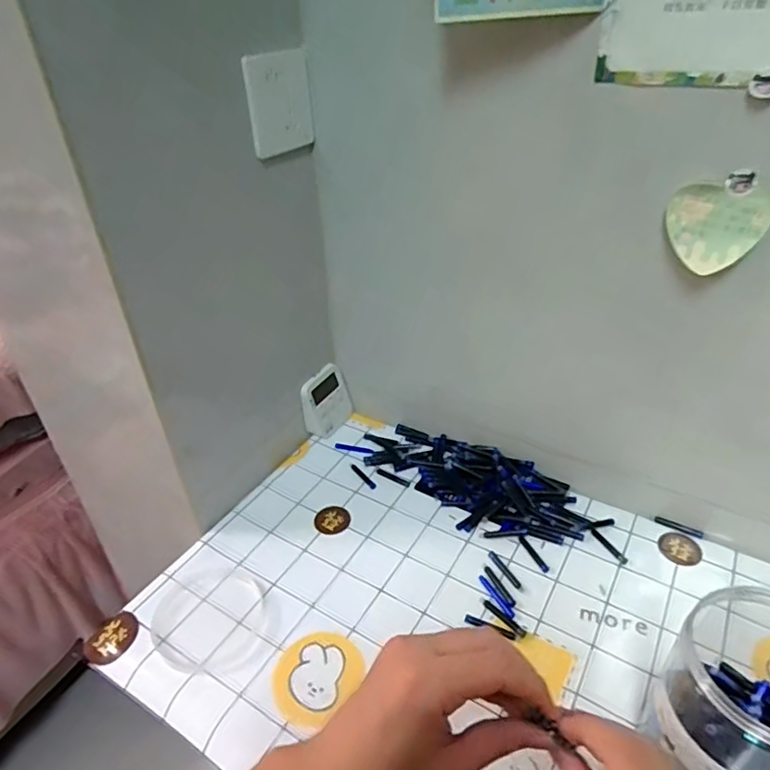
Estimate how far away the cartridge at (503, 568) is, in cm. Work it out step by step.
Opposite edges: (489, 551), (521, 591)
Actual span ≈ 5.2 cm
Apparent span = √((521 - 489)² + (591 - 551)²) = 51 px
Focal length ≈ 550 px
Distance = focal length · actual span / apparent span = 550 · 5.2 / 51 = 56.1 cm
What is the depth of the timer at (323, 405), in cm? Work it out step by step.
Opposite edges: (326, 364), (326, 437)
Actual span ≈ 9.8 cm
Apparent span = 437 - 364 = 73 px
Distance = focal length · actual span / apparent span = 550 · 9.8 / 73 = 73.8 cm
